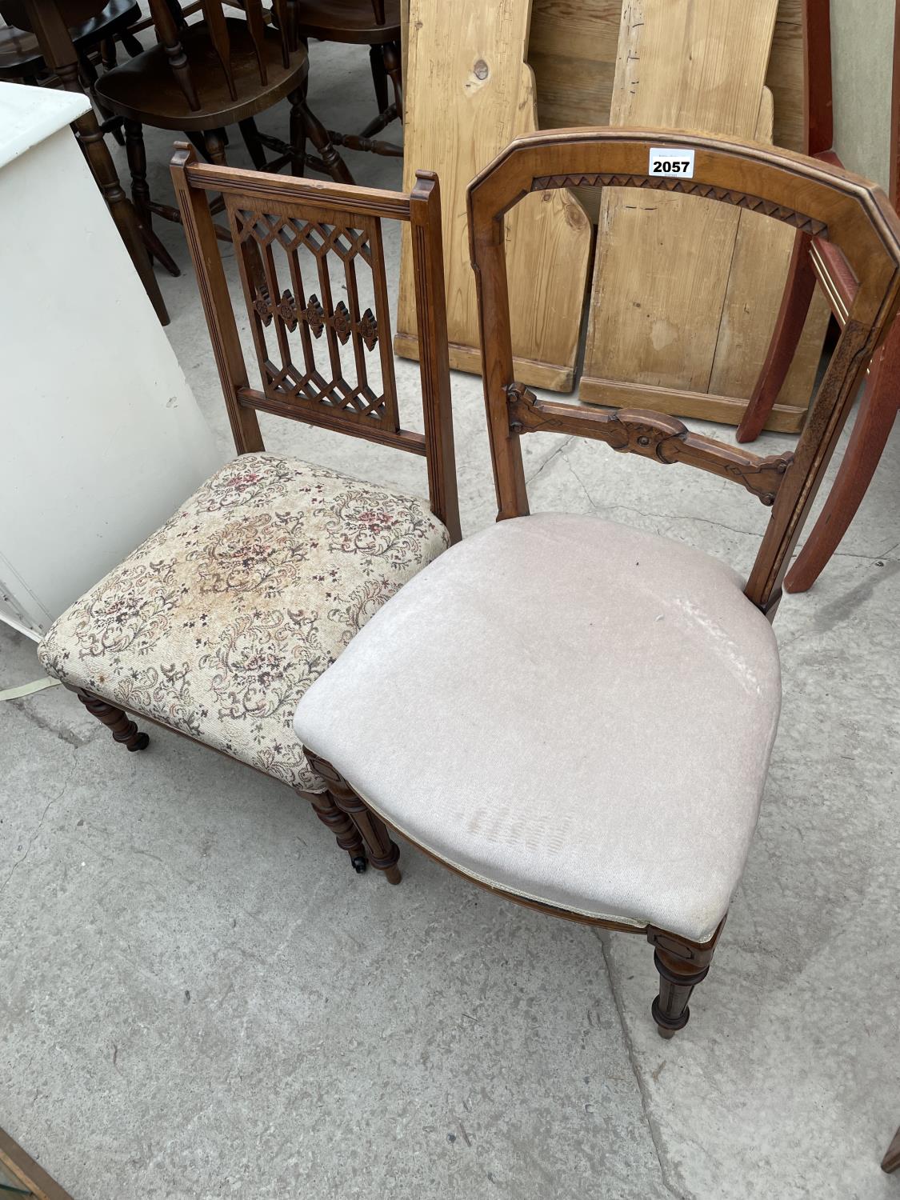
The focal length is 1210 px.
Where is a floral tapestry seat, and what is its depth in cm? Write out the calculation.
Position in the image: (244, 605)
Opposite edges: (96, 695), (413, 497)
Size in the image = sqrt((413 - 96)^2 + (695 - 497)^2) = 374 px
Actual size: about 46.0 cm
Depth = focal length * actual size / size in the image = 1210 * 46.0 / 374 = 148.8 cm
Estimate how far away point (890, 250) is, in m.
1.102
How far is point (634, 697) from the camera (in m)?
1.273
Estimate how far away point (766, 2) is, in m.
1.815
